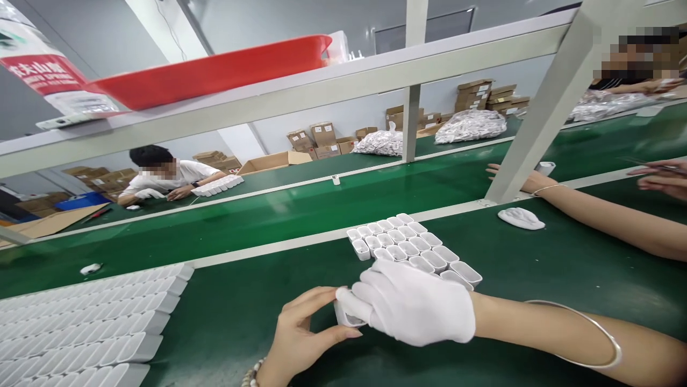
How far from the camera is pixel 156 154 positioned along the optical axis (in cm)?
84.6

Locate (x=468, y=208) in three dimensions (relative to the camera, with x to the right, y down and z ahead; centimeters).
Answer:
(33.5, 5.4, 51.2)

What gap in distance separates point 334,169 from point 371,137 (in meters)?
0.314

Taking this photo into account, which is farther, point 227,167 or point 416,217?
point 227,167

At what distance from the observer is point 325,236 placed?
1.487ft

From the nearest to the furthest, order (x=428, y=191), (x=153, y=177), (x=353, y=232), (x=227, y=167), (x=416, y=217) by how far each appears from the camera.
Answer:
(x=353, y=232)
(x=416, y=217)
(x=428, y=191)
(x=153, y=177)
(x=227, y=167)

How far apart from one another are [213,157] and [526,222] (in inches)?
188.09

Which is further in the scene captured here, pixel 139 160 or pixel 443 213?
pixel 139 160

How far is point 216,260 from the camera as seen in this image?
0.438m

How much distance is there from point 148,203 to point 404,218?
1.670m

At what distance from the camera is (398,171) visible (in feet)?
2.652

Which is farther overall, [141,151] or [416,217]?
[141,151]

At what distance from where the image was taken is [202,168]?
110.5 centimetres

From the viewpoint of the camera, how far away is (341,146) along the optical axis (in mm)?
3357

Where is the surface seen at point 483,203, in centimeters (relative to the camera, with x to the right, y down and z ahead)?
(38.2, 3.7, 52.5)

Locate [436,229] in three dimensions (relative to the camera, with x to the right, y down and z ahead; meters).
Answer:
(0.221, 0.116, 0.445)

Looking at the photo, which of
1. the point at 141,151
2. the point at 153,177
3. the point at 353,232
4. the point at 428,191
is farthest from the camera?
the point at 153,177

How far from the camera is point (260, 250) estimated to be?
44.5 cm

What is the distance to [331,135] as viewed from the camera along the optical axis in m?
3.166

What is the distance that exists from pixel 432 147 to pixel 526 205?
0.609 m

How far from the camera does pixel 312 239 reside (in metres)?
0.454

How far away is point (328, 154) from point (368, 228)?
291.9 centimetres

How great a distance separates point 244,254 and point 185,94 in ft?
1.545
